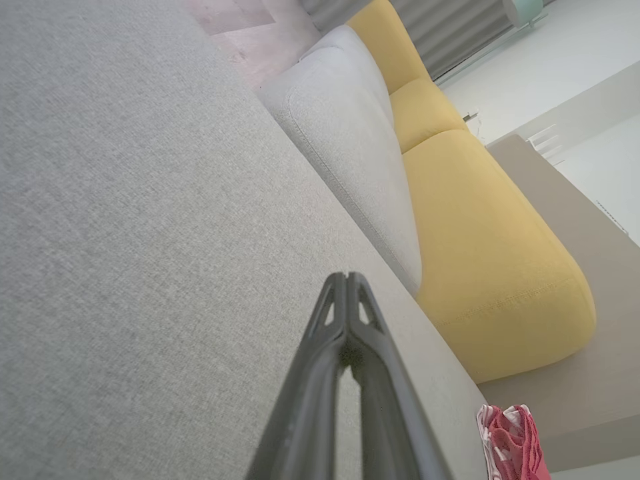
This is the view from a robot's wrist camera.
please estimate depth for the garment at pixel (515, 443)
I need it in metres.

0.437 m

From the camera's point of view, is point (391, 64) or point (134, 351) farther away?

point (391, 64)

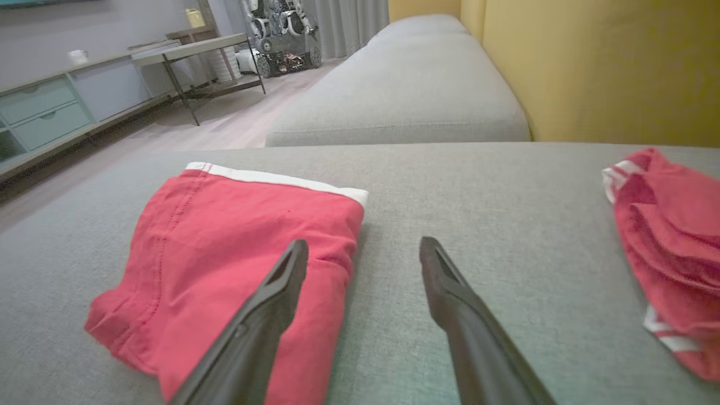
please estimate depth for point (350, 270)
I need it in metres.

0.173 m

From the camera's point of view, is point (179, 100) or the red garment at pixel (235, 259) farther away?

point (179, 100)

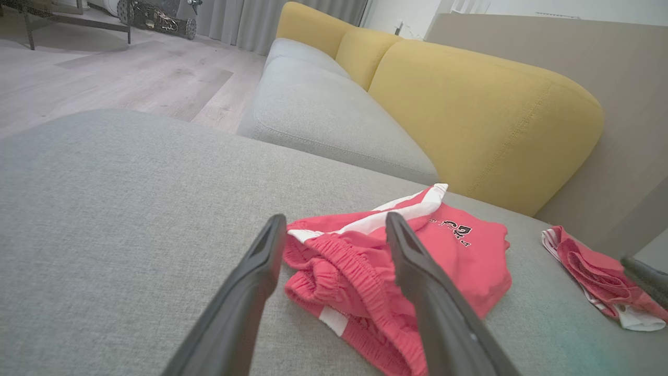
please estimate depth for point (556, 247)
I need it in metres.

0.437 m

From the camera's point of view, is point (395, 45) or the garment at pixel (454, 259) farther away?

point (395, 45)

